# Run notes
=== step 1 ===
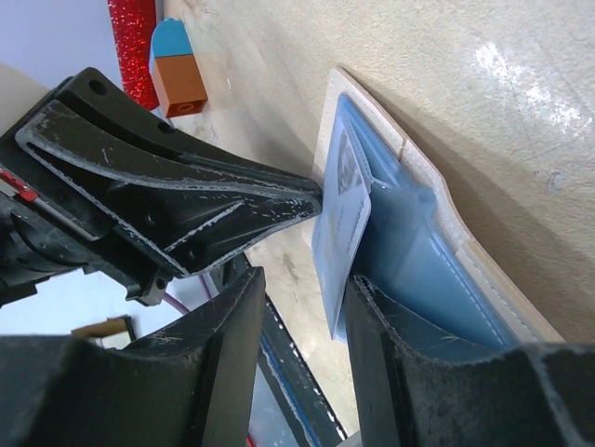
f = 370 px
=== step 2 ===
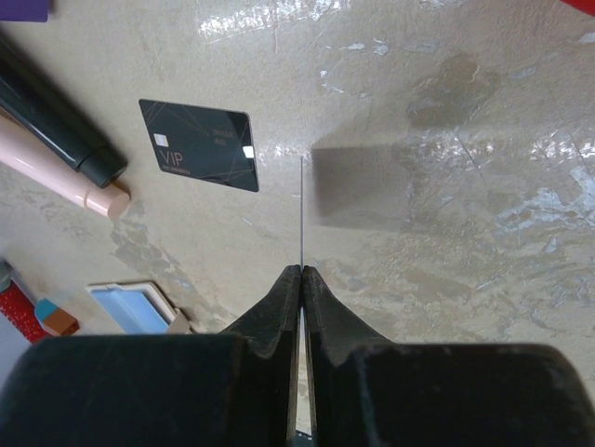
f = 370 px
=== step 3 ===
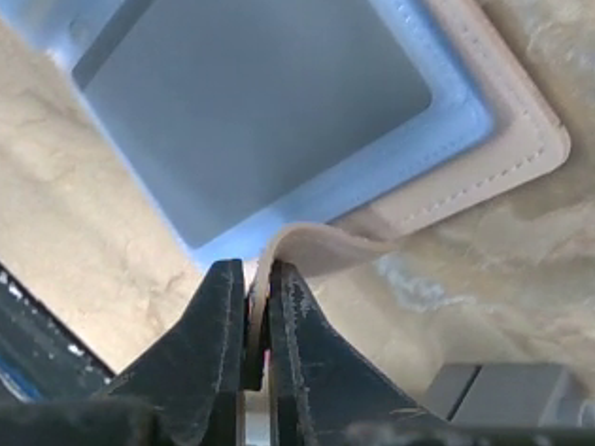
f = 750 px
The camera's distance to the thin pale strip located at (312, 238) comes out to 0.143 meters.
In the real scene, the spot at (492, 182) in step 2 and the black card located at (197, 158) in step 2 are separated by 0.179 meters, point to point.
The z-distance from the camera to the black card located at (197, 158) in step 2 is 0.246 meters.
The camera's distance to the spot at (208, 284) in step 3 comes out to 0.127 meters.
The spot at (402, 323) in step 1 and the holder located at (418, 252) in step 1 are 0.033 meters apart.
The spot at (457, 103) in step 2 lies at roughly 0.157 meters from the camera.
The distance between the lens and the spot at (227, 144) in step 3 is 0.169 meters.
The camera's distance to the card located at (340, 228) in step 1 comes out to 0.138 meters.
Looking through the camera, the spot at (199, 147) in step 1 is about 0.172 meters away.
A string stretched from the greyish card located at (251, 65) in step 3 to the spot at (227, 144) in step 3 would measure 0.023 meters.
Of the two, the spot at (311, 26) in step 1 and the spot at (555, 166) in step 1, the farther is the spot at (311, 26) in step 1.
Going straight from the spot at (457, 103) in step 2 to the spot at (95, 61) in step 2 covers 0.222 meters.
